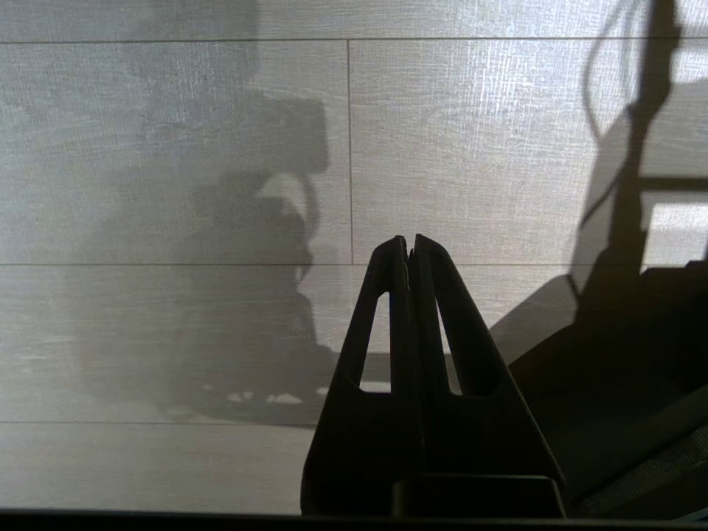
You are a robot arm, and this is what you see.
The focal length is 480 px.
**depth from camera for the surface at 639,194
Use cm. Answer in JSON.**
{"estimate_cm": 42}

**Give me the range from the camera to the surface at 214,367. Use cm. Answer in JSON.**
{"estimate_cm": 52}

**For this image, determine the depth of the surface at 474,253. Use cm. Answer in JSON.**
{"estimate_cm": 45}

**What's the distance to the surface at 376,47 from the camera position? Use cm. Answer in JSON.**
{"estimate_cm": 39}

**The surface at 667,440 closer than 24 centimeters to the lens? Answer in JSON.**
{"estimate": false}

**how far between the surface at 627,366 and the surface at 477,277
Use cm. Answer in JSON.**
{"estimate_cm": 20}

